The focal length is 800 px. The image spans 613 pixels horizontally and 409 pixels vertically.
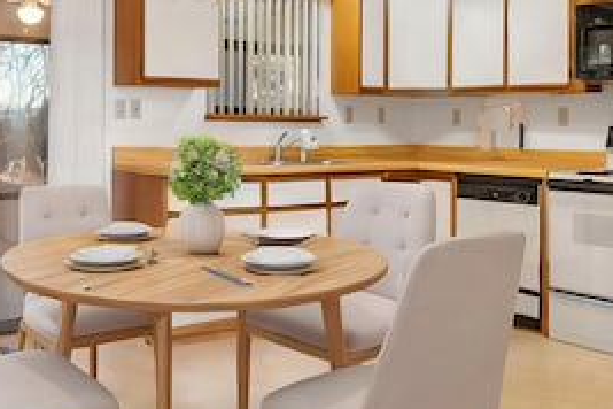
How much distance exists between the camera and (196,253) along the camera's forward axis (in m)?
2.48

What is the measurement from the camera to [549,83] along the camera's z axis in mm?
4602

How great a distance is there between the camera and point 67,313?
2.42 m

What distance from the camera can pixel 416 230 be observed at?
117 inches

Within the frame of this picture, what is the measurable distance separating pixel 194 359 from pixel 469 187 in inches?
73.5

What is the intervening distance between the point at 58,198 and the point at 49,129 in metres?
1.33

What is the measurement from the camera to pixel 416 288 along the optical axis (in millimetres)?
1654

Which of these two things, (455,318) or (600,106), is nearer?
(455,318)

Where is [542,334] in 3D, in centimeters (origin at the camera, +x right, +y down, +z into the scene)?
(127, 68, 446)

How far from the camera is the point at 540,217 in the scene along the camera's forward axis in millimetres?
4380

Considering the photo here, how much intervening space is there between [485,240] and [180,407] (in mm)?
1931

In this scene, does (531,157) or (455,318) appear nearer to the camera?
(455,318)

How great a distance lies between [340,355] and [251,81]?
2.86 m

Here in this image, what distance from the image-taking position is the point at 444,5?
5163 mm

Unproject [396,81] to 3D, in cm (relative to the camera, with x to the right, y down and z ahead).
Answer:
(59, -82, 527)

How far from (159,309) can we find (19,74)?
2.88 m

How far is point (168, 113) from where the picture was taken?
466 cm

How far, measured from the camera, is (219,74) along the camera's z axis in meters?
4.60

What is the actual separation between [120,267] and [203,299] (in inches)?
16.6

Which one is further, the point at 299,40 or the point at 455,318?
the point at 299,40

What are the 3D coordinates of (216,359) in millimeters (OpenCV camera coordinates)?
(-434, 731, 3920)
